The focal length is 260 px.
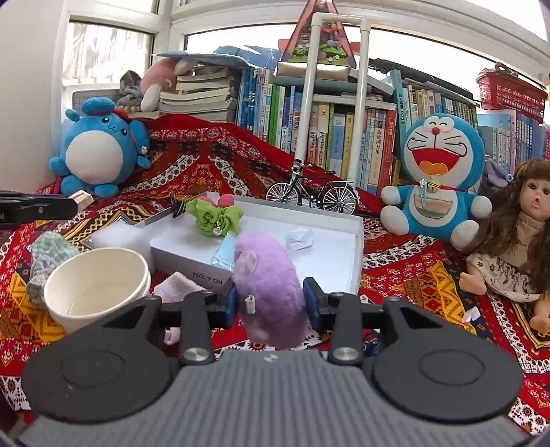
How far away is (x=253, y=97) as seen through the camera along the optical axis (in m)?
0.511

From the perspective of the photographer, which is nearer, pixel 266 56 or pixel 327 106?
pixel 327 106

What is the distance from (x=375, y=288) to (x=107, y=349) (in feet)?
0.964

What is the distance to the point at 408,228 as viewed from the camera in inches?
16.59

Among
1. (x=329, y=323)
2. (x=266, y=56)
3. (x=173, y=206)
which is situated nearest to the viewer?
(x=329, y=323)

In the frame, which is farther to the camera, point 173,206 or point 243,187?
point 243,187

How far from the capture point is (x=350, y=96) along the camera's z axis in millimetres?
489

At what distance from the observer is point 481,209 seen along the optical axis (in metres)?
0.316

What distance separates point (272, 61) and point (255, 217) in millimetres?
474

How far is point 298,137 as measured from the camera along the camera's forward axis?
49.3cm

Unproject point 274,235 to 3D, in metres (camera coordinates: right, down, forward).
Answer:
(0.004, 0.024, 0.406)

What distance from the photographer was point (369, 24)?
415 mm

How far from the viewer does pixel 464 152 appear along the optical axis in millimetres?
326

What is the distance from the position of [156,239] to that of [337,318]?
0.341m

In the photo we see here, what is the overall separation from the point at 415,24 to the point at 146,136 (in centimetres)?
78.8

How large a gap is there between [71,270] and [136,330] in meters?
0.128

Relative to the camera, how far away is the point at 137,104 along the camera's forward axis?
597 mm

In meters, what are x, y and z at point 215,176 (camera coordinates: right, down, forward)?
(-0.125, -0.096, 0.552)

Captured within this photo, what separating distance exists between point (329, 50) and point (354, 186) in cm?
34.6

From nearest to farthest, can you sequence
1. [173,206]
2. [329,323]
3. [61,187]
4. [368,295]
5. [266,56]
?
[329,323]
[368,295]
[173,206]
[61,187]
[266,56]

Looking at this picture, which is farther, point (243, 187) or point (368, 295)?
point (243, 187)

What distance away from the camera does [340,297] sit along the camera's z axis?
9.4 centimetres

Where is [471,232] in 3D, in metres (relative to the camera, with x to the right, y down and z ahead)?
(0.312, 0.019, 0.311)
